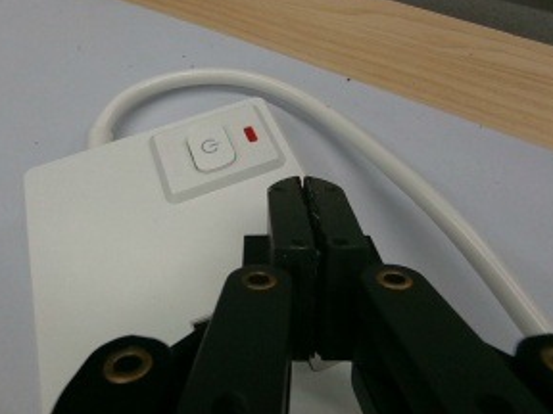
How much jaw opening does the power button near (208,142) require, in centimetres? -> 1.2 centimetres
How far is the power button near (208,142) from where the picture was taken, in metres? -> 0.136 metres
